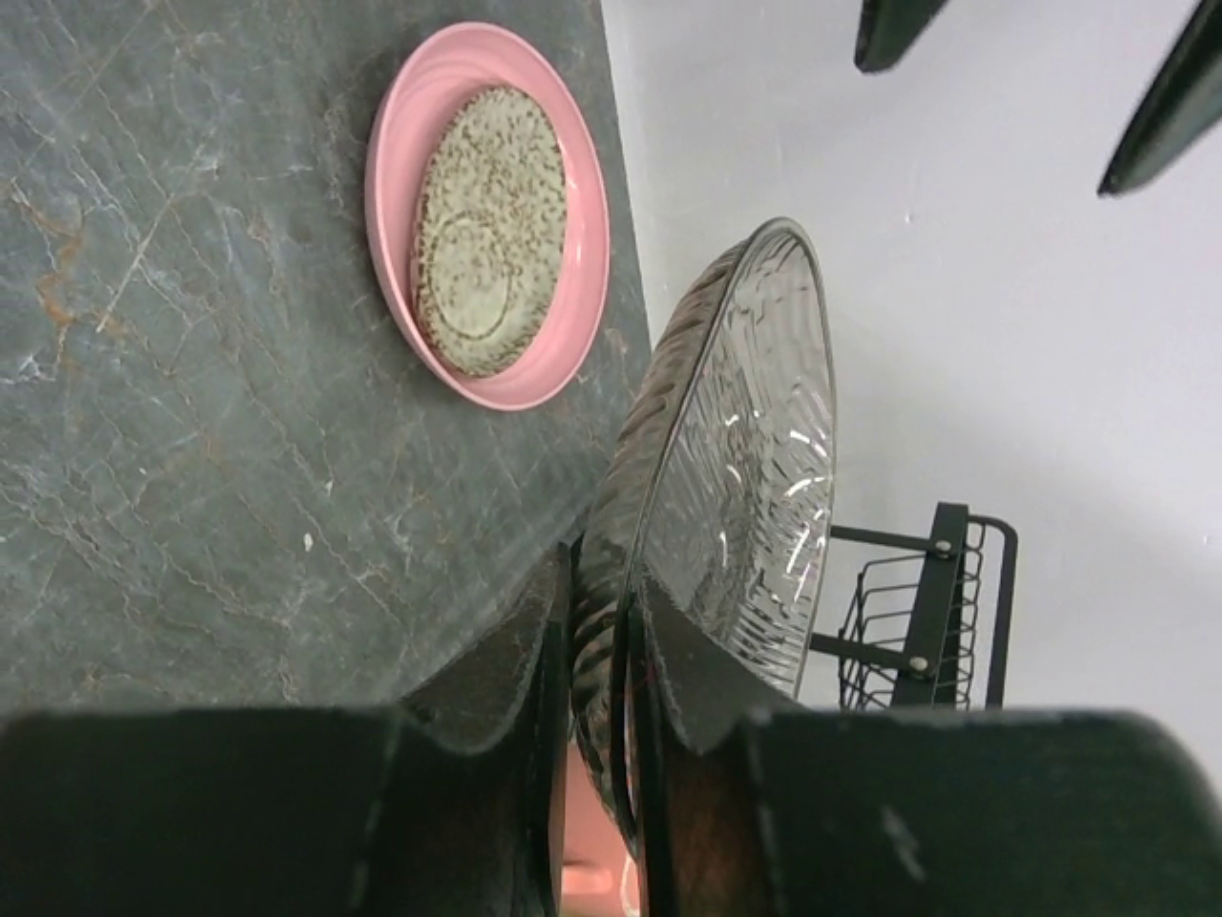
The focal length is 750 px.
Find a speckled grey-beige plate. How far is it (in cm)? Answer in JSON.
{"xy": [493, 220], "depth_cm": 41.8}
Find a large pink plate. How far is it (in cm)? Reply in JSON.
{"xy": [573, 211], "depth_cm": 47.7}
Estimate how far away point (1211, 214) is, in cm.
43.7
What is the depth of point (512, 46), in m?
0.40
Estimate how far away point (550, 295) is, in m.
0.45
